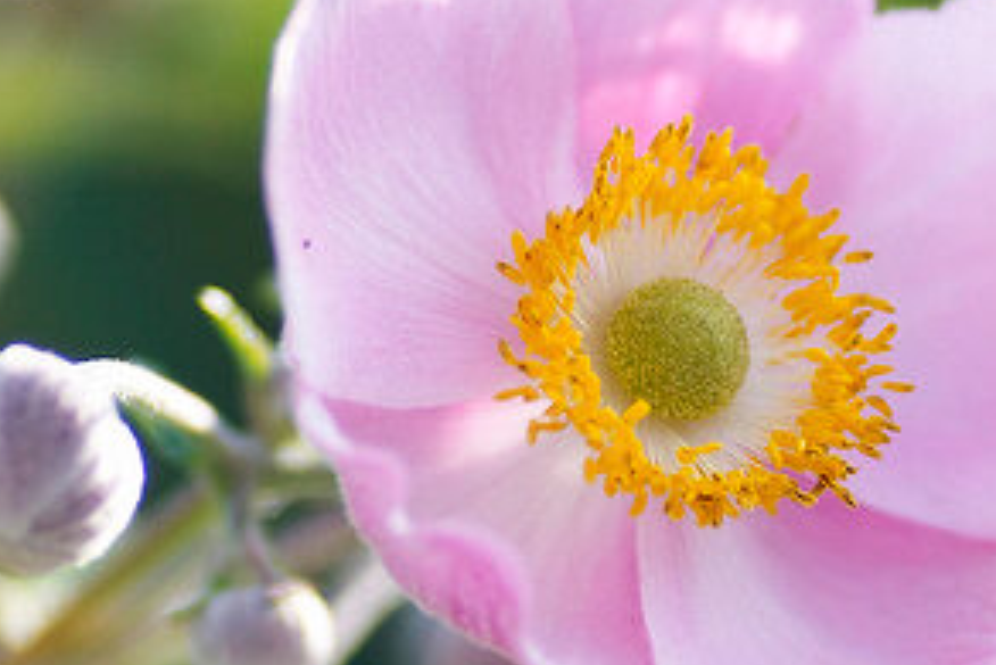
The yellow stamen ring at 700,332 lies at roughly 37.2cm from the camera.
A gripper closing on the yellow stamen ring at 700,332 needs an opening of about 2.4cm.
